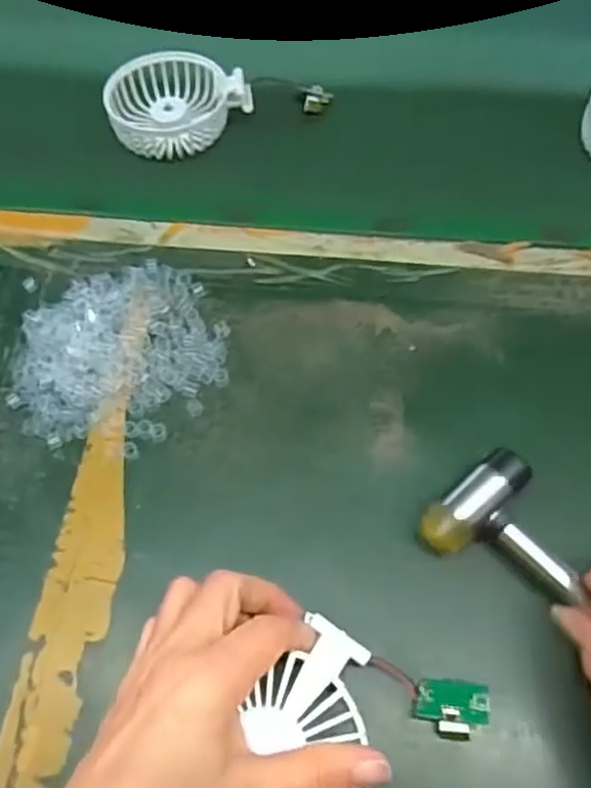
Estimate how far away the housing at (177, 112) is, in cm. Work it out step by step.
Edges: (103, 105), (253, 105)
Actual size: about 11.2 cm
Size in the image = 253 - 103 = 150 px
Focal length: about 670 px
Depth = focal length * actual size / size in the image = 670 * 11.2 / 150 = 50.0 cm
